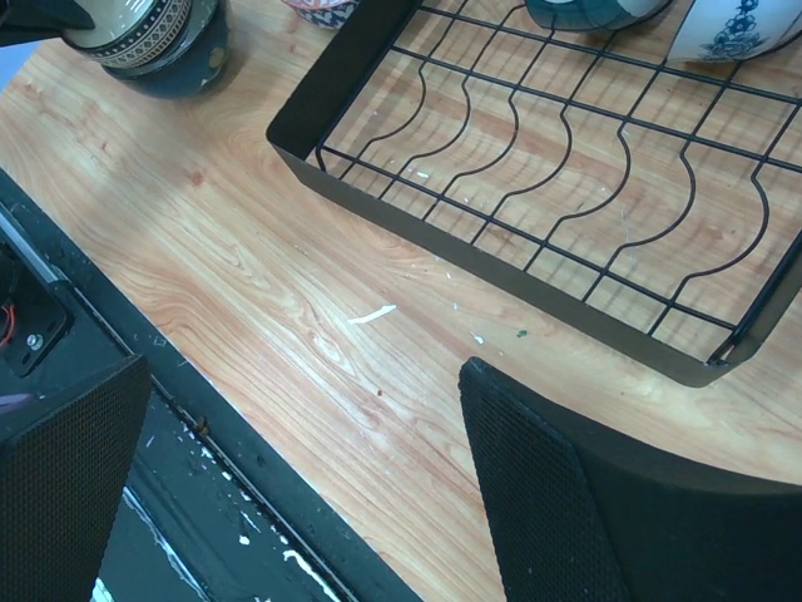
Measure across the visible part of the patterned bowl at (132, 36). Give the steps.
True size: about 8.6 cm
Edge pixels: (63, 34), (177, 34)
Size in the image = 177 - 63 = 114 px
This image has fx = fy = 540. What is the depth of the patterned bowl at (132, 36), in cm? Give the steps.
Depth = focal length * true size / size in the image = 540 * 8.6 / 114 = 40.7 cm
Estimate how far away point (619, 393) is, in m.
0.292
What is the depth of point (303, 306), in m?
0.385
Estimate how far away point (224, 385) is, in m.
0.389
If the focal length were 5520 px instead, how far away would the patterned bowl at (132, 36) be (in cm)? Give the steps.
Depth = focal length * true size / size in the image = 5520 * 8.6 / 114 = 416.4 cm
